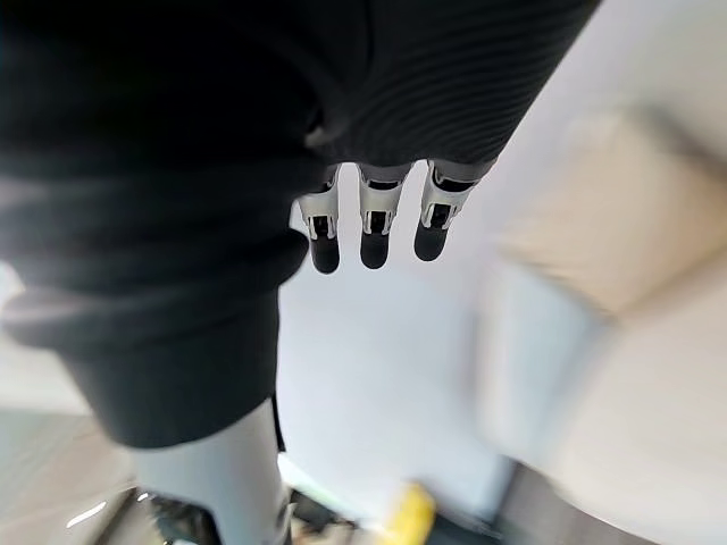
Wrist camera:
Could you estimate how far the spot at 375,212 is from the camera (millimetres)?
Roughly 152 mm

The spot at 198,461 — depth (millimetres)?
Roughly 62 mm

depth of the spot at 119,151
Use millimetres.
Roughly 41 mm

